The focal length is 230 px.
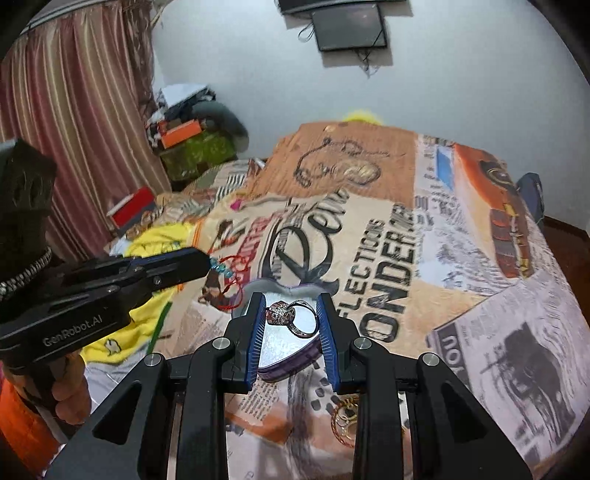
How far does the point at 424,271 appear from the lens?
0.746 feet

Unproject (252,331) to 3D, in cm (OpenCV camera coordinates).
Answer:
(-1.4, 3.5, 8.7)

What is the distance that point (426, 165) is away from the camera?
1.619 ft

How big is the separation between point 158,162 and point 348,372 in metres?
1.978

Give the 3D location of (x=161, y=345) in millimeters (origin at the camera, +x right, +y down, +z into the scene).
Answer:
(-214, 172, 317)

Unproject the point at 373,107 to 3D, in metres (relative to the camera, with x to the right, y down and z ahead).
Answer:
(0.507, -0.813, 1.105)

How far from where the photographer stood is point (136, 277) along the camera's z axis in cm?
9.9

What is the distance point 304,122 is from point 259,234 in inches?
52.01

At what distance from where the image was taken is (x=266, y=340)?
0.197 metres

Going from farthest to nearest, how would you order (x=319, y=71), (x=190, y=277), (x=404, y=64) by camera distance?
(x=319, y=71), (x=404, y=64), (x=190, y=277)

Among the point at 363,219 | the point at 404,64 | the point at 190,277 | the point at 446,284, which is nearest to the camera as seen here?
the point at 190,277

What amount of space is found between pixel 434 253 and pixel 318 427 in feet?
0.778

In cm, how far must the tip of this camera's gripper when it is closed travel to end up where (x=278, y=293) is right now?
11.0

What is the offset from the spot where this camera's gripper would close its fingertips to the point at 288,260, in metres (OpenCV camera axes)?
(-0.001, -0.016, 0.154)

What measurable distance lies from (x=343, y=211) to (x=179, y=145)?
1.457 m

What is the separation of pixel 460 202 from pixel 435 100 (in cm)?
95.8

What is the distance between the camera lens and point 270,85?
1268 millimetres

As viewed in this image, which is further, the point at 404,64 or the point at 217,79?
the point at 217,79

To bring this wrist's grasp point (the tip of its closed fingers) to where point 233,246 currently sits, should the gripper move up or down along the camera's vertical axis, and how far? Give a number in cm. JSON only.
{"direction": "up", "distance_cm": 3.3}

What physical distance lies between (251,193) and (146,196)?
2.864 feet

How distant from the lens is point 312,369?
0.190 meters

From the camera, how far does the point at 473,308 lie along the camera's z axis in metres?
0.178

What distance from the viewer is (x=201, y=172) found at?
3.972 feet

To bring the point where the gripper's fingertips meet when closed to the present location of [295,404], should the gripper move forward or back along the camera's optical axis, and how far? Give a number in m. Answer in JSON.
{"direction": "forward", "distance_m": 0.037}

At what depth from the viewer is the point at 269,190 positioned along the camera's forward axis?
0.546 m

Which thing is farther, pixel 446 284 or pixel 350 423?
pixel 446 284

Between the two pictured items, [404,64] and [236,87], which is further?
[236,87]
